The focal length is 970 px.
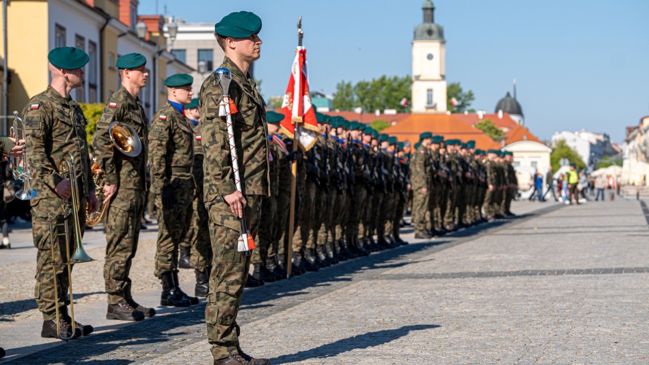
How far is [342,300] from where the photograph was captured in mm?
9211

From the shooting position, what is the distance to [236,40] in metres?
5.96

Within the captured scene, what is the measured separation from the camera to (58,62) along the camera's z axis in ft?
23.8

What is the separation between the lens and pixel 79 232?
7.11m

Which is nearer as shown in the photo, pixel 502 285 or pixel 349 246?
pixel 502 285

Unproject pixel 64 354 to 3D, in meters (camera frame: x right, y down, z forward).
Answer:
(-1.76, 1.16, 6.57)

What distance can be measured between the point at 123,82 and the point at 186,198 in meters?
1.27

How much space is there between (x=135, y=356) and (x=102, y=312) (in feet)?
7.69

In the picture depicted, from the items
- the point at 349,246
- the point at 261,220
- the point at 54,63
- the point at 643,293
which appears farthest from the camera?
the point at 349,246

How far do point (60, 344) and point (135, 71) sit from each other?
246cm

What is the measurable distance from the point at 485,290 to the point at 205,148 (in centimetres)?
470

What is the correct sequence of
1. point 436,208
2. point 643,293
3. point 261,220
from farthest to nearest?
1. point 436,208
2. point 261,220
3. point 643,293

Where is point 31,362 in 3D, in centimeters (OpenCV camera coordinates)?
(-190, 117, 628)

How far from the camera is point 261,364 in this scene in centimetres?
582

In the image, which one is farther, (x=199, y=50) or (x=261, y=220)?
(x=199, y=50)

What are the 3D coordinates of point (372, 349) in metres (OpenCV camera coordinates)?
(0.33, 1.13, 6.59)

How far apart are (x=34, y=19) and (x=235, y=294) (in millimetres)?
28904

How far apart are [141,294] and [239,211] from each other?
4.56 metres

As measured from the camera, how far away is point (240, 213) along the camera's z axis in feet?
18.9

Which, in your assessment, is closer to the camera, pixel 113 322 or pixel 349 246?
pixel 113 322

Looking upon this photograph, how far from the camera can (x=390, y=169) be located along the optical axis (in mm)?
16953

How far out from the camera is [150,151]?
889cm

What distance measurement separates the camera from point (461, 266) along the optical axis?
12.6 meters
